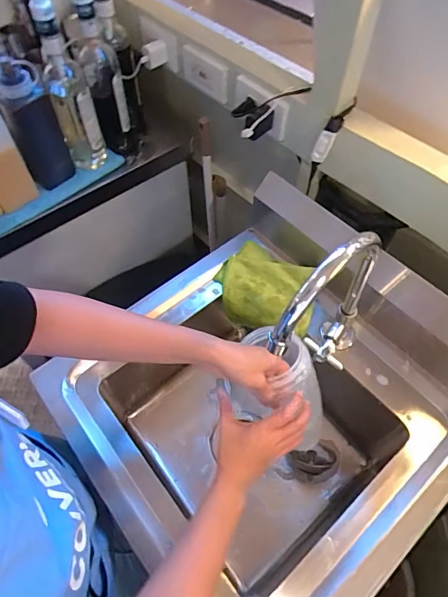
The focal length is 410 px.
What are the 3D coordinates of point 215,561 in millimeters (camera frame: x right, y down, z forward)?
(-9, 266, 425)

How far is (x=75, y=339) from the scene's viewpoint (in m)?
0.442

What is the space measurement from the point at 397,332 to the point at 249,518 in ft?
1.315

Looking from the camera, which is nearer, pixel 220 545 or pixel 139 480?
pixel 220 545

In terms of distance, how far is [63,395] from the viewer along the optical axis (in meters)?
0.585

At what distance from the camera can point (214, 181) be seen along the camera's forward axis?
3.067ft

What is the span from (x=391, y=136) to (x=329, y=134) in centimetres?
9.1

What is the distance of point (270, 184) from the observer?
27.60 inches

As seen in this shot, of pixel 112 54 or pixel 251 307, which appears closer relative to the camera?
pixel 251 307

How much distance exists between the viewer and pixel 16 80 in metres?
0.667

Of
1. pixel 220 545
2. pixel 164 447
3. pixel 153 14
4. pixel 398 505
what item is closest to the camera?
pixel 220 545

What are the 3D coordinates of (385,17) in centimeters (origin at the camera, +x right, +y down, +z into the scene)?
(22.1, -38.4, 54.8)

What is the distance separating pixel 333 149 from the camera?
2.191 ft

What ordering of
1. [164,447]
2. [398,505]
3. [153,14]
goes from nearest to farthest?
[398,505], [164,447], [153,14]

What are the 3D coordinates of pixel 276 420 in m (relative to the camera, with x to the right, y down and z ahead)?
(0.066, 0.152, 0.521)

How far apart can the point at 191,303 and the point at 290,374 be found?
0.794 ft

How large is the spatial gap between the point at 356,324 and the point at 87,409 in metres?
0.441

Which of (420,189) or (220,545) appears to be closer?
(220,545)

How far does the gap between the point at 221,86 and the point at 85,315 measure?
56.9cm

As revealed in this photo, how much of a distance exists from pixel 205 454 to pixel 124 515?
0.807 ft

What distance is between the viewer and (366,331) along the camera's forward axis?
2.206 ft

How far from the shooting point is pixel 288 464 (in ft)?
2.484

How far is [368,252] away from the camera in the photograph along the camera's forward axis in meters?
0.432
